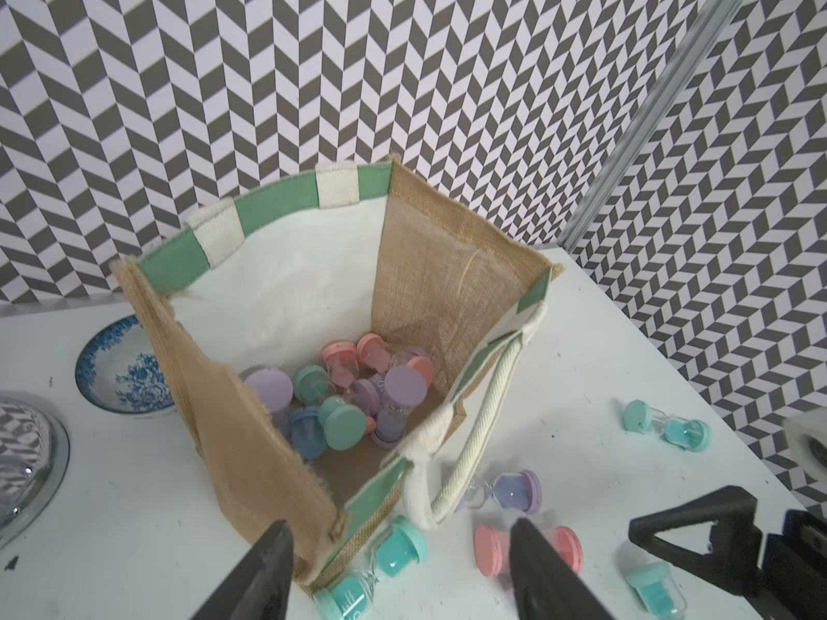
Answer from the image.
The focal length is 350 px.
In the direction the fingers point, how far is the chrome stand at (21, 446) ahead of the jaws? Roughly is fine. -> 174 mm
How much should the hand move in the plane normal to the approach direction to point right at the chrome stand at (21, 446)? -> left: 324 mm; down: 148 mm
